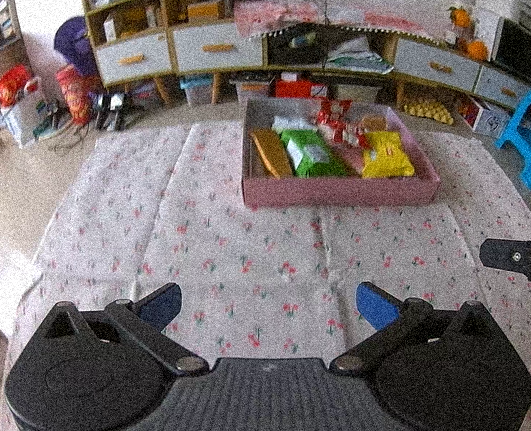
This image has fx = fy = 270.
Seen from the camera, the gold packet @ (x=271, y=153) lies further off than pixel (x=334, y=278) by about 2.7 in.
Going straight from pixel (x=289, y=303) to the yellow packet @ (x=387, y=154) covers 8.3 in.
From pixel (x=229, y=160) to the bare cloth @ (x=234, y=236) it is 5.3 in.
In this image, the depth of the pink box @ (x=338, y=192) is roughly 11.9 in.
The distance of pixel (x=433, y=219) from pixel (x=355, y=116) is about 8.8 in.
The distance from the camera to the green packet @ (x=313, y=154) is 12.1 in.
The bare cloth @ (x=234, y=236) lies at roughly 11.6 in from the camera.
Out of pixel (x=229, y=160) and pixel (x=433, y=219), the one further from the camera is pixel (x=229, y=160).
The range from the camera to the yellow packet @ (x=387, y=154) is 11.9 in.
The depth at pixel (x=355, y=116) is 16.9 in.
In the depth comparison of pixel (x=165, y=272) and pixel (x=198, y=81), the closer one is pixel (x=165, y=272).
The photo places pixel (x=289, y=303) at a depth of 9.5 in.
